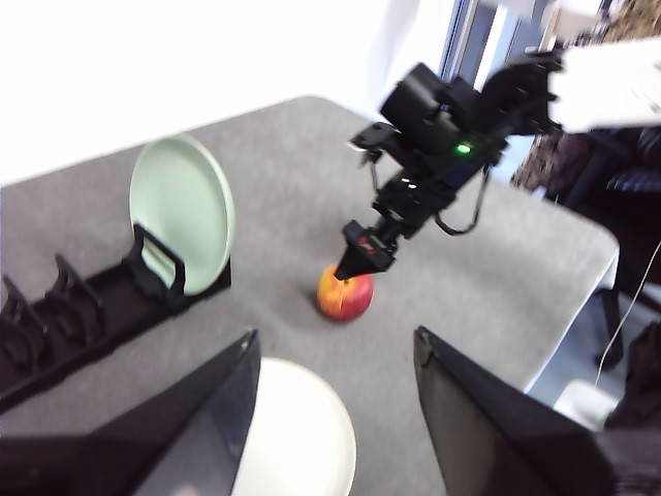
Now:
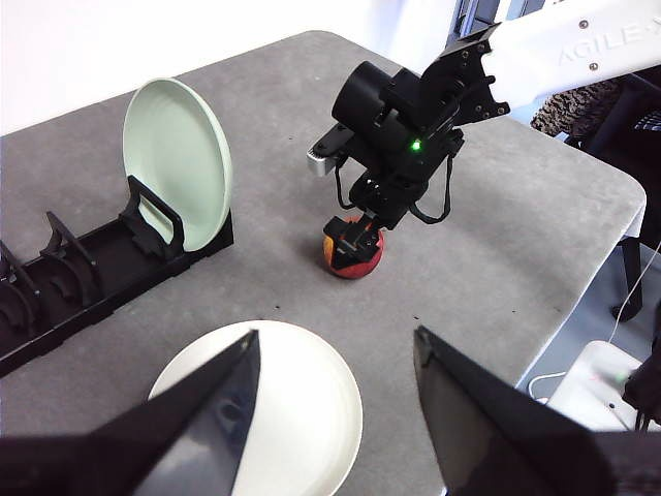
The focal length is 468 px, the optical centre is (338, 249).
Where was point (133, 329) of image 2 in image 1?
[133, 367]
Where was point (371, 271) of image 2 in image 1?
[363, 313]
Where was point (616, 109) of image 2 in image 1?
[588, 169]
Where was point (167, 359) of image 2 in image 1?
hidden
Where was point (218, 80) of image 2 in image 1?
[218, 136]
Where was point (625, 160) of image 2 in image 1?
[599, 217]
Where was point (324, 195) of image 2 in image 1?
[317, 243]
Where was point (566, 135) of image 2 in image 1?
[544, 190]
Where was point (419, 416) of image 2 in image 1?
[410, 454]
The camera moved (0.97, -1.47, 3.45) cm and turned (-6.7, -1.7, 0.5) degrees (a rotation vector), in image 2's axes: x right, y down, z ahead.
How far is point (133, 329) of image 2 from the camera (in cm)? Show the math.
Match in image 1: (133, 367)
Lens distortion: small
Corrected for the turn = (133, 367) rotated by (6.7, 1.7, -0.5) degrees = (154, 311)
Shift in x = 154 − 133 = 21 px
Pixels from centre = 154 − 338 = -184 px
Depth = (focal length × move right − pixels from centre × move ahead) ÷ shift = (468 × 0.97 − (-184) × 3.45) ÷ 21 = (453.96 − (-634.8)) ÷ 21 = 1088.76 ÷ 21 = 51.8 cm
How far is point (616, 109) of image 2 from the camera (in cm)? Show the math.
Match in image 1: (588, 169)
Lens distortion: small
Corrected for the turn = (588, 169) rotated by (6.7, 1.7, -0.5) degrees = (613, 107)
Shift in x = 613 − 616 = -3 px, too small to triangulate
Depth by eye ≈ 134.6 cm
